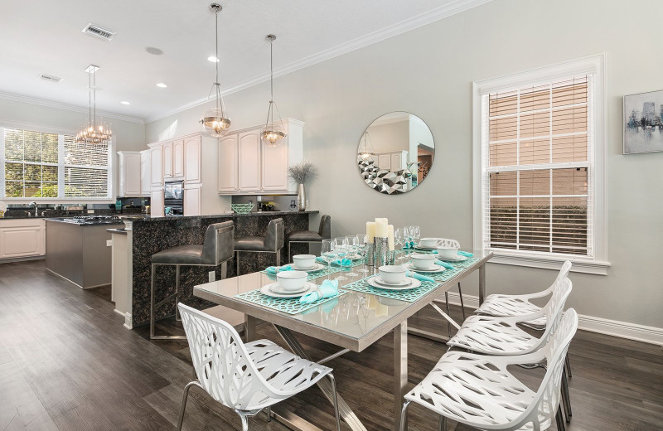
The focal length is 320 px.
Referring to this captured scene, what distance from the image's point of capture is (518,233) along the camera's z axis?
3283 millimetres

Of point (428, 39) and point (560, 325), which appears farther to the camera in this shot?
point (428, 39)

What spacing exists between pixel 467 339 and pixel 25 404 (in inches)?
99.9

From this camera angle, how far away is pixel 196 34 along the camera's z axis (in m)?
4.13

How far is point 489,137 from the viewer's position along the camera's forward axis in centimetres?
344

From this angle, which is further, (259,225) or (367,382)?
(259,225)

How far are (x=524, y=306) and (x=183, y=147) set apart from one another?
5.90 metres

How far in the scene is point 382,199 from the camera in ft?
13.7

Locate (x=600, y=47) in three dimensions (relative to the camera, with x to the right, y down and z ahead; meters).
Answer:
(2.35, -1.46, 2.79)

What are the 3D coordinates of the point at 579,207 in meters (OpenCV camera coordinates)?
(2.31, -0.07, 2.97)

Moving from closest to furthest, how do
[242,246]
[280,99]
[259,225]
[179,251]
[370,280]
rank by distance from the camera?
[370,280]
[179,251]
[242,246]
[259,225]
[280,99]

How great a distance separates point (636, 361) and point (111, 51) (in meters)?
6.80

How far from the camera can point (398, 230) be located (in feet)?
8.24

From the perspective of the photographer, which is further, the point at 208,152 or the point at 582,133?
the point at 208,152

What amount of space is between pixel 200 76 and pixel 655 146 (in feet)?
19.7

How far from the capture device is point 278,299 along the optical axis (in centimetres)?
141

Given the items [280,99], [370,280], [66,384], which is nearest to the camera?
[370,280]

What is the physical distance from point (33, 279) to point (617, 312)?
724cm

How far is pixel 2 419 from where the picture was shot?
5.66ft

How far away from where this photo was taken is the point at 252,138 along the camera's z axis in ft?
17.4

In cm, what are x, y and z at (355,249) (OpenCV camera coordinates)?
(16, 22, 207)

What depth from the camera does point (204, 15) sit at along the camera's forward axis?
146 inches

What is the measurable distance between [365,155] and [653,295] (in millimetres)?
3118
